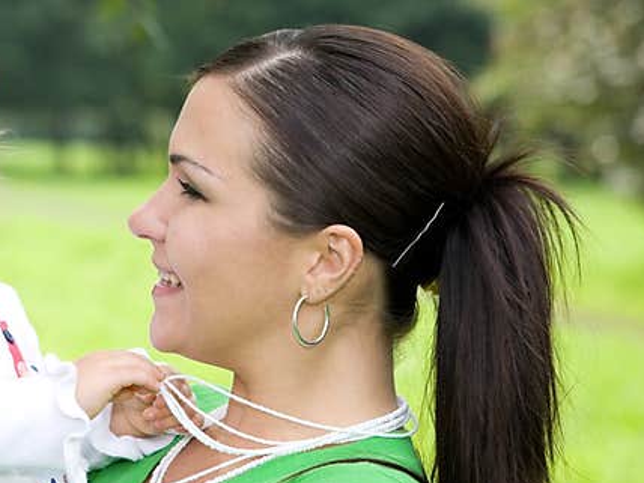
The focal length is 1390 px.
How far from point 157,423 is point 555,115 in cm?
1639

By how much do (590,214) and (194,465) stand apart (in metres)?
27.3

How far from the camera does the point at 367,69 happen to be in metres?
2.07

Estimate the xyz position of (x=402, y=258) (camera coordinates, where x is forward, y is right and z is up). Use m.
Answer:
(2.18, 0.12, -0.03)

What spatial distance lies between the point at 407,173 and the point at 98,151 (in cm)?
4299

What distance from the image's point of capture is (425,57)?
83.8 inches

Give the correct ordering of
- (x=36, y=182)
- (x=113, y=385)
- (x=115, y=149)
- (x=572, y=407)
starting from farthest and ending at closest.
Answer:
(x=115, y=149), (x=36, y=182), (x=572, y=407), (x=113, y=385)

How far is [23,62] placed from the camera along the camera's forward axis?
37.9 m

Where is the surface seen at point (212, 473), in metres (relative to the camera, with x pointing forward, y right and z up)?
(2.13, -0.17, -0.36)

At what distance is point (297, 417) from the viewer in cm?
217

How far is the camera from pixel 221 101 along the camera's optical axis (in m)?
2.09

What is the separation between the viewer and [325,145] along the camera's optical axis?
2040 millimetres

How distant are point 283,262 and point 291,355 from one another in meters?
0.18

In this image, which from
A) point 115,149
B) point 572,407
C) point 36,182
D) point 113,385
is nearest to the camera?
point 113,385

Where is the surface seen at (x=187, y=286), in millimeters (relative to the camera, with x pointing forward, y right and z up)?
(2099, -204, -68)

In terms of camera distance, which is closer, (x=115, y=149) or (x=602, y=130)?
(x=602, y=130)

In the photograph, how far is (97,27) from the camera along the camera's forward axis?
35.1m

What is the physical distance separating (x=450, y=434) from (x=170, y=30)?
37379 mm

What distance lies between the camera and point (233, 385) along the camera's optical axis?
227 centimetres

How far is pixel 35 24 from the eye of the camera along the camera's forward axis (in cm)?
3681

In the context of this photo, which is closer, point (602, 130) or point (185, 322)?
point (185, 322)

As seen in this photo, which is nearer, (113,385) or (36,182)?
(113,385)

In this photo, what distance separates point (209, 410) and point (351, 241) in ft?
1.58
